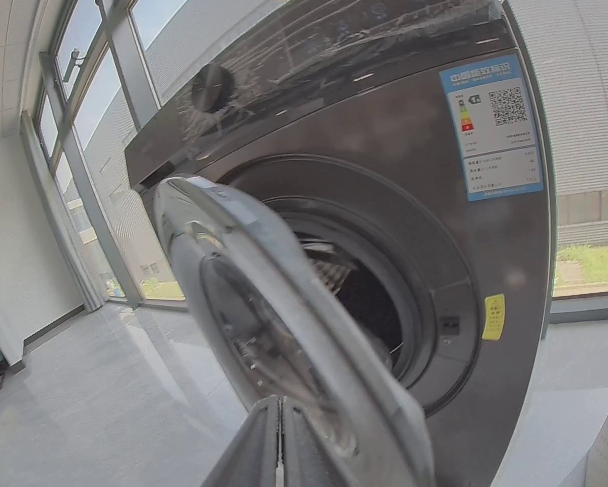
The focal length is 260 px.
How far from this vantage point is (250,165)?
11.75 inches

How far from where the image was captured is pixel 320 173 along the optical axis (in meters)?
0.265

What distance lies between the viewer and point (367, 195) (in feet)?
0.828

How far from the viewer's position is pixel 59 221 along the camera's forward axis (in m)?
2.454

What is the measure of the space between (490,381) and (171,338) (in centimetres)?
164.2

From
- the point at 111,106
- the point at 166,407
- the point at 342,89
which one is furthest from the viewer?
the point at 111,106

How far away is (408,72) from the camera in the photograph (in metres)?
0.188

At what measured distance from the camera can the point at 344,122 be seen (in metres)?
0.230

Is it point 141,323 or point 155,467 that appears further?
point 141,323

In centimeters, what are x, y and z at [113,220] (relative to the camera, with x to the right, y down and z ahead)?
(-172.2, -23.5, 201.2)

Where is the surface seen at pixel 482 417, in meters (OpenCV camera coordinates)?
(0.243, 0.222, 0.269)

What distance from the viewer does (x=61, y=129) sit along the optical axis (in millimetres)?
1752

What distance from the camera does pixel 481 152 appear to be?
0.616 ft

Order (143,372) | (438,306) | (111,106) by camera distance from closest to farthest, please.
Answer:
(438,306) < (143,372) < (111,106)

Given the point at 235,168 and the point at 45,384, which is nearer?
the point at 235,168

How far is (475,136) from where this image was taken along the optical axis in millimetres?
186

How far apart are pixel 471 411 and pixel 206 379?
39.95 inches

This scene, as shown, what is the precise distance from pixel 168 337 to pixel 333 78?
170.6 cm

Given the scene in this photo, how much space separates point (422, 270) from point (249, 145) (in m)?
0.229

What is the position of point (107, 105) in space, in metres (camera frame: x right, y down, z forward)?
(-1.362, -1.018, 1.437)

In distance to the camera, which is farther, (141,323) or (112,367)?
(141,323)

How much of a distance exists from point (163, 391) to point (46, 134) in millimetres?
3585

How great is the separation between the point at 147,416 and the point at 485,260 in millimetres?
1198
